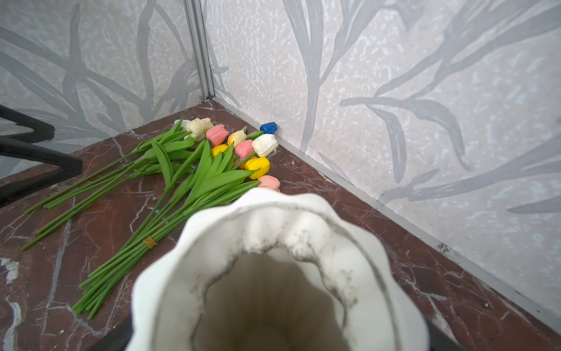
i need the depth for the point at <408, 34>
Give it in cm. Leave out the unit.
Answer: 26.0
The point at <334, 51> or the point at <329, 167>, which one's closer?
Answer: point at <334, 51>
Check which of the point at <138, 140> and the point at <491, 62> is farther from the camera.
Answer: point at <138, 140>
